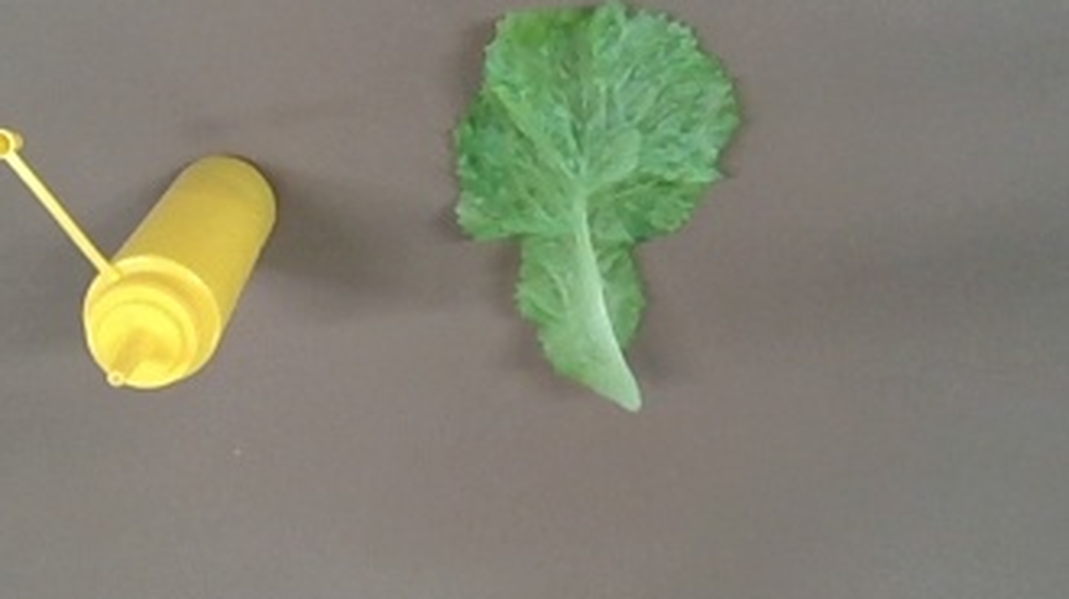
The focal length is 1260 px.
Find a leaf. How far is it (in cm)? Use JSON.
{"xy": [597, 127], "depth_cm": 52.0}
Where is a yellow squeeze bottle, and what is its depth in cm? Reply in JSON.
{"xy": [160, 305], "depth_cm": 41.4}
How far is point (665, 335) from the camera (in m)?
0.572
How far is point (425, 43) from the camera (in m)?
0.533
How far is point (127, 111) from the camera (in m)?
0.548
